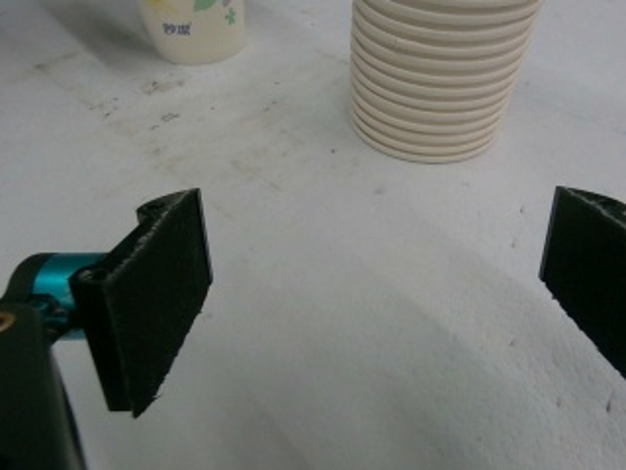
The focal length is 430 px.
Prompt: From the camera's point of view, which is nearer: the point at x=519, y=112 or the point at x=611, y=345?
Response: The point at x=611, y=345.

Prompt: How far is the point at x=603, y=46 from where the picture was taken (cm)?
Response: 24.3 centimetres.

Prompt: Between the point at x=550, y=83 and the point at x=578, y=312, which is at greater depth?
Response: The point at x=550, y=83.

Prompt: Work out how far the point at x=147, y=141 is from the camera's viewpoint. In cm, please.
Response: 19.5 centimetres.

